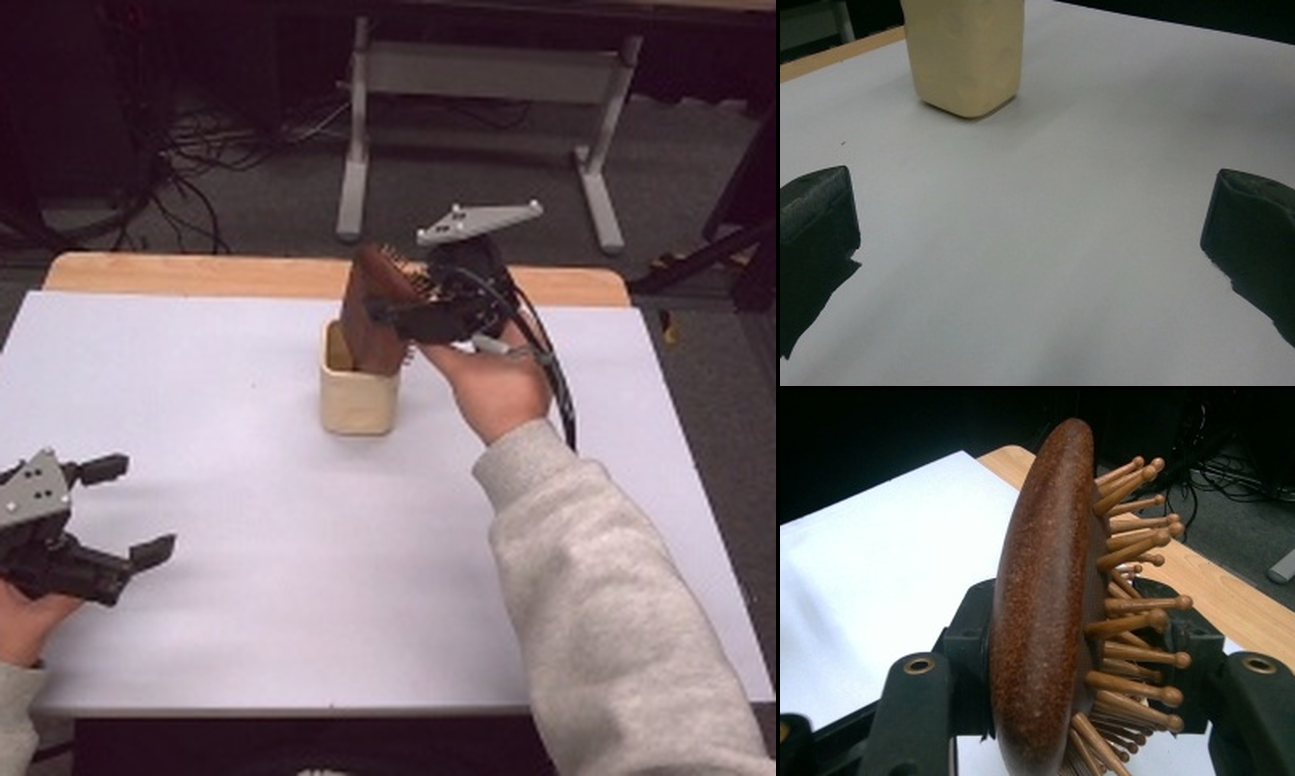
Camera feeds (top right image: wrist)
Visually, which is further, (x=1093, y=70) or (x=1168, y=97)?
(x=1093, y=70)

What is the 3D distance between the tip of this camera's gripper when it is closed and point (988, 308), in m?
0.08

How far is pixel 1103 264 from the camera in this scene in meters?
0.20

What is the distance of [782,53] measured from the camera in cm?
140.9

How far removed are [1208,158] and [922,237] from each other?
0.23 m

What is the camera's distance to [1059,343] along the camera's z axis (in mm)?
164

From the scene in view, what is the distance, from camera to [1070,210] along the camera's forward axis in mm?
232

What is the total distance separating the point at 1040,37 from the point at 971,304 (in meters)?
0.41

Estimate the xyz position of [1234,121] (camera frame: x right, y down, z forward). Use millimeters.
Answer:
(182, -67, 341)

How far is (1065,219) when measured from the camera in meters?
0.23

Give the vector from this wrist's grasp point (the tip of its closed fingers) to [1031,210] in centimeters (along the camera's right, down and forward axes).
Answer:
(-0.4, 0.5, 11.6)

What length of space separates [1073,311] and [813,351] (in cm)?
12.3

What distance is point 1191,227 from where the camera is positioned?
0.758 feet

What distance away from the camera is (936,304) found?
17.1 centimetres

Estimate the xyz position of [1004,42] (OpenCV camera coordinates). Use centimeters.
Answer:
(-2.7, -12.2, 27.9)

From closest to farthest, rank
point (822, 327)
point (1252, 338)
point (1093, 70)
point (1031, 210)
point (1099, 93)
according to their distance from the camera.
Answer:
1. point (822, 327)
2. point (1252, 338)
3. point (1031, 210)
4. point (1099, 93)
5. point (1093, 70)

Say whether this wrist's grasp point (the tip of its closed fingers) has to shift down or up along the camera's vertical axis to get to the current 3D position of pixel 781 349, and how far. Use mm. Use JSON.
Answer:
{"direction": "down", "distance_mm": 21}

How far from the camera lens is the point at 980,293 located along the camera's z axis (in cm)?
17.9

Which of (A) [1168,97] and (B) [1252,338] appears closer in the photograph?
(B) [1252,338]

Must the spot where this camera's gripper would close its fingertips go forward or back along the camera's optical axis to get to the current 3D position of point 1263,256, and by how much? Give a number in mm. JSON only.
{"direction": "back", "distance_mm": 38}

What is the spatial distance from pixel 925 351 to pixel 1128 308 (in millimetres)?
102

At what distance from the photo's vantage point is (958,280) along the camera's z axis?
0.18 meters

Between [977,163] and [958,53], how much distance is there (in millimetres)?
85

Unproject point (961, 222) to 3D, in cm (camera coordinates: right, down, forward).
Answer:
(-4.8, 1.9, 21.5)

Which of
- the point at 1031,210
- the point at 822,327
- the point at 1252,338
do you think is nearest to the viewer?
the point at 822,327

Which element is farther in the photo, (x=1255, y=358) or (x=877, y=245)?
(x=877, y=245)

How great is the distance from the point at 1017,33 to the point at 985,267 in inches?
7.93
